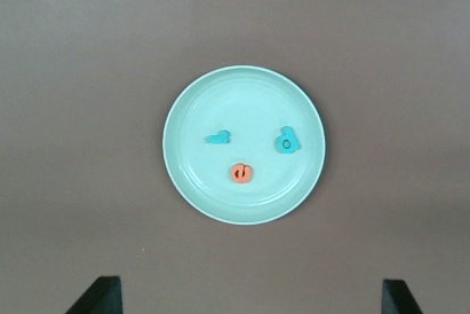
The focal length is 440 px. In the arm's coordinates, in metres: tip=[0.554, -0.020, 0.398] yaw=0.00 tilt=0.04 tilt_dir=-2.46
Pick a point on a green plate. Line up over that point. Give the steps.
Green plate: pixel (259, 96)
Going straight down, the gripper lands at: (283, 131)
Error right in the picture ≈ -0.031 m
Error up in the picture ≈ 0.042 m
Picture right, in the arm's axes = (cos(yaw), sin(yaw)) = (cos(0.00), sin(0.00)) = (1.000, 0.000)
Picture up, in the arm's axes = (-sin(yaw), cos(yaw)) = (0.000, 1.000)
Move = error right * picture right + error up * picture up = -0.031 * (1.000, 0.000) + 0.042 * (0.000, 1.000) = (-0.031, 0.042) m
New position = tip + move = (0.554, -0.020) + (-0.031, 0.042) = (0.523, 0.022) m
Length of the move = sqrt((-0.031)^2 + 0.042^2) = 0.052 m
Lined up before moving (within 0.02 m)? 0.052 >= 0.02, so no
